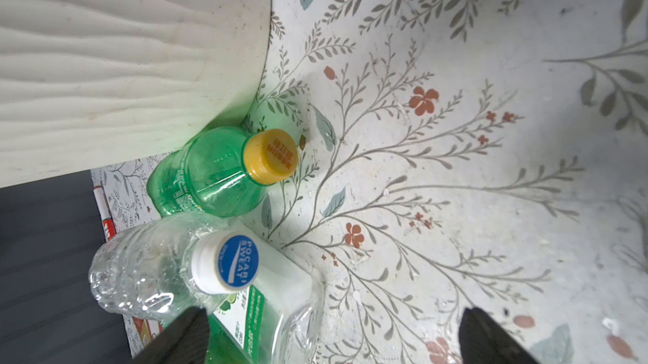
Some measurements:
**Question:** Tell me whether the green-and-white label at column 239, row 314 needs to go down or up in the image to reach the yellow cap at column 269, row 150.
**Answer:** up

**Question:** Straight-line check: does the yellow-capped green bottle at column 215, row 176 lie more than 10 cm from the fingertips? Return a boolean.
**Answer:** True

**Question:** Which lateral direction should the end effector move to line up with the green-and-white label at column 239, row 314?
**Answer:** left

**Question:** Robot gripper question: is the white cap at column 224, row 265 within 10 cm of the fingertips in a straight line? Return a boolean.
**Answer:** True

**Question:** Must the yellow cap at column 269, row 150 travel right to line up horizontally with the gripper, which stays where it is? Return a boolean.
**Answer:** True

